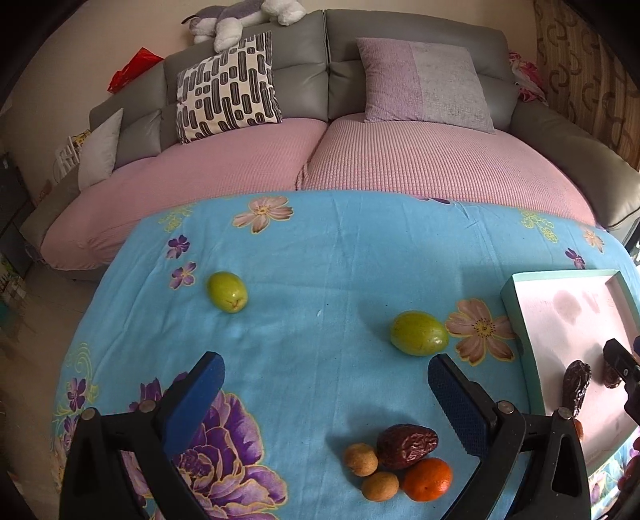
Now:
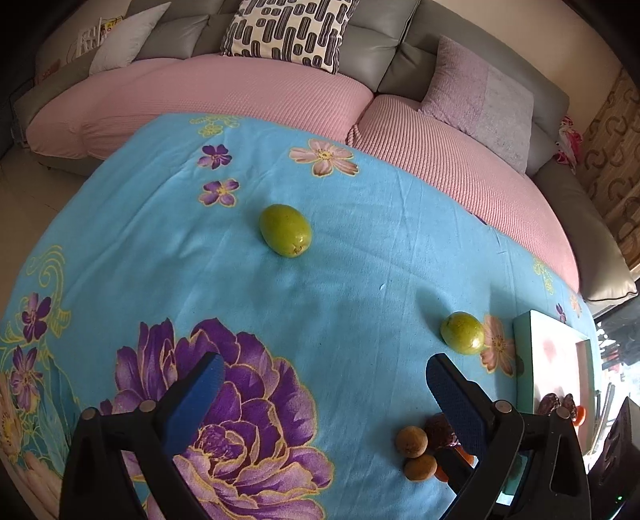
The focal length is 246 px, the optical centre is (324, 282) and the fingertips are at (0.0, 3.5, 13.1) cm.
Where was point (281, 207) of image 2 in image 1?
[217, 275]
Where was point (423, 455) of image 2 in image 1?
[375, 473]
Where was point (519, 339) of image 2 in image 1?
[511, 313]
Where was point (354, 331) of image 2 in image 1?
[292, 360]
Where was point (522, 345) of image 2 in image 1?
[514, 319]
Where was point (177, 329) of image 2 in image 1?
[162, 384]
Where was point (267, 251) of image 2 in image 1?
[220, 312]
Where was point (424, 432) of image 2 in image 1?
[372, 450]
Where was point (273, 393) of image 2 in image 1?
[226, 421]
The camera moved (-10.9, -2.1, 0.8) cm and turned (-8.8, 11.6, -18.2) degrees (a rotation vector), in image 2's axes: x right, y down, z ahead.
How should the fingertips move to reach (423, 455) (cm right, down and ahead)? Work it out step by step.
Same point in image 1: (375, 473)
Lens distortion: too large to triangulate
Estimated depth ~ 14.5 cm
Right of the camera ~ 7.7 cm
Down from the camera ~ 13.4 cm
From the fingertips = (right, down, depth) - fingertips = (7.7, 13.4, 14.5) - (0.0, 3.5, 13.1) = (7.7, 9.9, 1.4) cm
Between the fingers? no
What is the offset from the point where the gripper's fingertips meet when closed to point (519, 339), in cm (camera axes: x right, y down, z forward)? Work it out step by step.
Same point in image 1: (511, 313)
Lens distortion: too large to triangulate
Estimated depth ~ 22.6 cm
Right of the camera ~ 24.1 cm
Down from the camera ~ 7.1 cm
From the fingertips = (right, down, depth) - fingertips = (24.1, 7.1, 22.6) - (0.0, 3.5, 13.1) = (24.1, 3.6, 9.5) cm
Between the fingers? no
